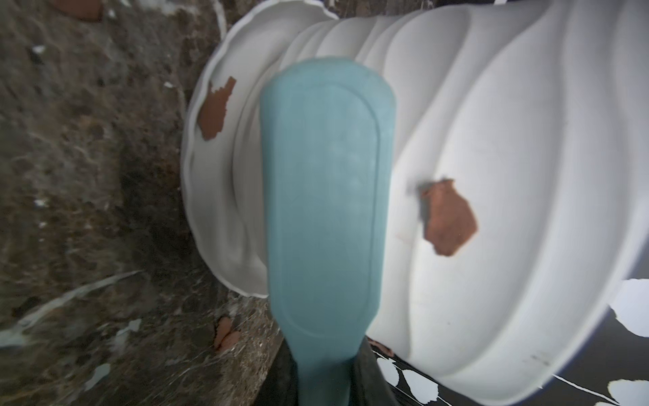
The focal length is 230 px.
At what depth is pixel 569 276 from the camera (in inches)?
2.43

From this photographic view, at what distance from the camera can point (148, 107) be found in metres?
0.111

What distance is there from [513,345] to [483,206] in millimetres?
44

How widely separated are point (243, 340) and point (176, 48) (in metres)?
0.223

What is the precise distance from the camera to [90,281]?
0.110 metres

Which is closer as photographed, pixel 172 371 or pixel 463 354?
pixel 463 354

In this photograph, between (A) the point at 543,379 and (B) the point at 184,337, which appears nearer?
(A) the point at 543,379

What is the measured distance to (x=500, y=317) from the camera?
0.071m

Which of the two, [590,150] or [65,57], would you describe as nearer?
[590,150]

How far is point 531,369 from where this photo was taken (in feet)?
0.241

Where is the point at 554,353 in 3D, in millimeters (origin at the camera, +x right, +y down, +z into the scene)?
(70, 41, 68)

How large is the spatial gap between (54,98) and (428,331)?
0.164 m

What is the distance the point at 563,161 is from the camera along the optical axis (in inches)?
2.39

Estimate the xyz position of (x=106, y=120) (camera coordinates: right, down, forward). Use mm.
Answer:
(-95, -36, 100)

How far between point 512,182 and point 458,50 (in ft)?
0.147

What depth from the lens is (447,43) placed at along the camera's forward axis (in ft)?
0.262

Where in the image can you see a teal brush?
(327, 210)

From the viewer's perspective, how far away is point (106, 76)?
9.6 cm
